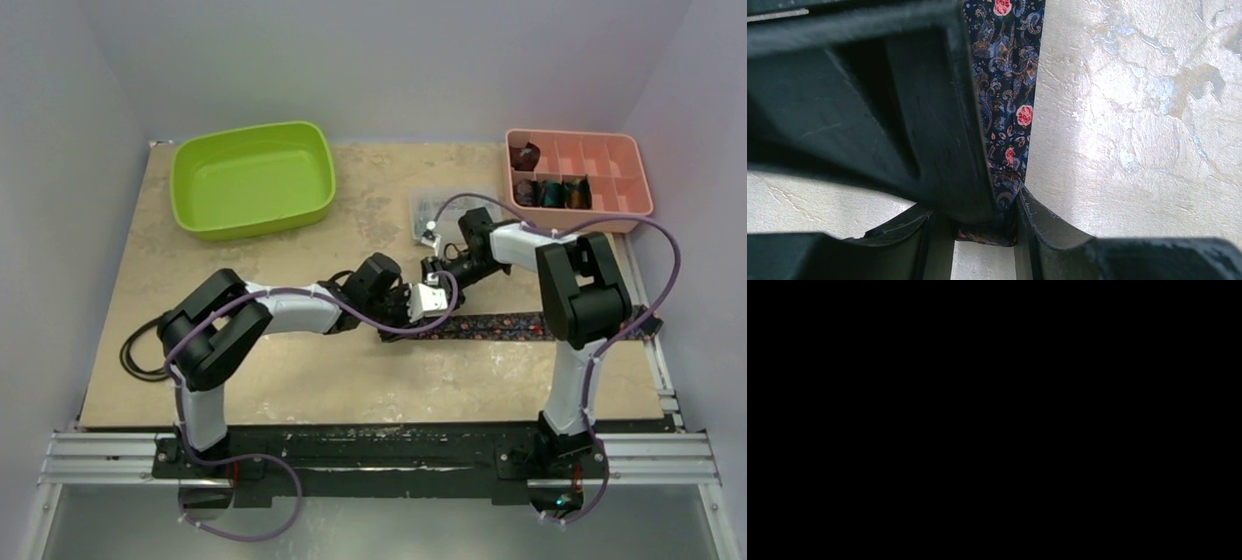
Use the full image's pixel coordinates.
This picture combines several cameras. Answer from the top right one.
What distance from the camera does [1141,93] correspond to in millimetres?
155

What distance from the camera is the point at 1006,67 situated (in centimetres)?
14.7

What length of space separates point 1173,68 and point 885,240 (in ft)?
0.585

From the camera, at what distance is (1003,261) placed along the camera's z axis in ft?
0.517

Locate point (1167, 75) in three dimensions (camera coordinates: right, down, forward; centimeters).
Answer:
(10.5, -4.0, 15.4)

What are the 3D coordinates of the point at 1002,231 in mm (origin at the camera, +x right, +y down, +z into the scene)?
(2, 46, 127)

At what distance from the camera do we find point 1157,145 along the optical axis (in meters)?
0.154

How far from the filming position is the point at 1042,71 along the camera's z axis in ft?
0.515

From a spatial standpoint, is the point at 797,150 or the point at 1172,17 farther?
the point at 1172,17

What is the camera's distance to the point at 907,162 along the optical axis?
7.9 cm

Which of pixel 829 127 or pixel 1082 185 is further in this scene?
pixel 1082 185

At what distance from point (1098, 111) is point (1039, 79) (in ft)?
0.135

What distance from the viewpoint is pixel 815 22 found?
50 mm

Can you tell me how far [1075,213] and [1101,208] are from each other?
0.016 metres

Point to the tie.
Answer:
[1006,87]

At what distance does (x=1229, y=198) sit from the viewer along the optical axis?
0.152 metres

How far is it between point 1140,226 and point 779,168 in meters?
0.178
